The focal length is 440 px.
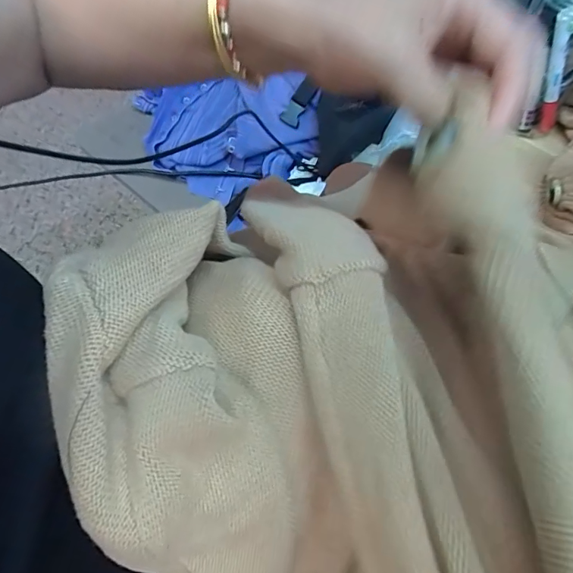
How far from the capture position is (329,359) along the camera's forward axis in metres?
0.198

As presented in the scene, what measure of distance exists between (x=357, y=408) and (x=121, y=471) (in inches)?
4.28

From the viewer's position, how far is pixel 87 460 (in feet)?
0.586

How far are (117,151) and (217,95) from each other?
0.213m

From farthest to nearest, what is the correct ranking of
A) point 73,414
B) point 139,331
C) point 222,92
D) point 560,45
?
point 222,92, point 560,45, point 139,331, point 73,414

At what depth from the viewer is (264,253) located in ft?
0.900

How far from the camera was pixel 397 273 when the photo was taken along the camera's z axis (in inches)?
10.47

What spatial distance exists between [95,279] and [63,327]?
25mm

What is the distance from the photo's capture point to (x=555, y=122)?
551 mm

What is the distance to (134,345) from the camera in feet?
0.649

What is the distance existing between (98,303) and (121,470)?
7.5 centimetres

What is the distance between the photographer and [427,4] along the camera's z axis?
19.3cm

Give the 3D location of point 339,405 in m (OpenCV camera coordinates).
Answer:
(0.024, 0.053, 0.193)

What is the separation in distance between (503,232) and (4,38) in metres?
0.309

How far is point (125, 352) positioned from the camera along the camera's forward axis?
19.5 centimetres

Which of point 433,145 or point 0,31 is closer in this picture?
point 433,145

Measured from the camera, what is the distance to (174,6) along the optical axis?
24.2 centimetres

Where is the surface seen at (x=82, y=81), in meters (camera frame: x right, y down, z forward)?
(-0.146, -0.147, 0.309)

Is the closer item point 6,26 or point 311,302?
point 311,302

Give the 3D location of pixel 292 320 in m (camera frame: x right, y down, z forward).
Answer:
(0.003, 0.017, 0.216)

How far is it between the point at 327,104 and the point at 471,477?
0.594m

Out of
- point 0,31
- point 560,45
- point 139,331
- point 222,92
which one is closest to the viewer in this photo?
point 139,331
